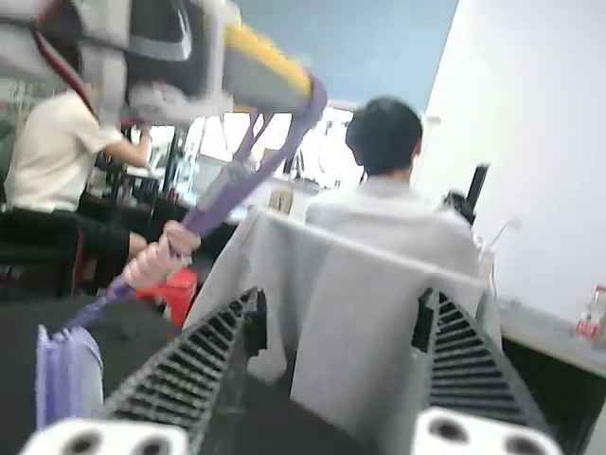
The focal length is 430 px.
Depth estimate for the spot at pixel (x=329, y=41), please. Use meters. Roughly 2.771 m.
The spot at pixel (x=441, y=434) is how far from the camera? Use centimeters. 7.4 cm or so.
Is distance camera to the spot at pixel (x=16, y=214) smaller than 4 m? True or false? true
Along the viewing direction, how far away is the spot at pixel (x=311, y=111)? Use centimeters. 21.1 cm from the camera.
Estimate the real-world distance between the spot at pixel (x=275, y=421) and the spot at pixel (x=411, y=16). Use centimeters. About 246.4 cm.
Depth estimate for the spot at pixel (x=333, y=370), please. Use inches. I'd say 27.2 in.
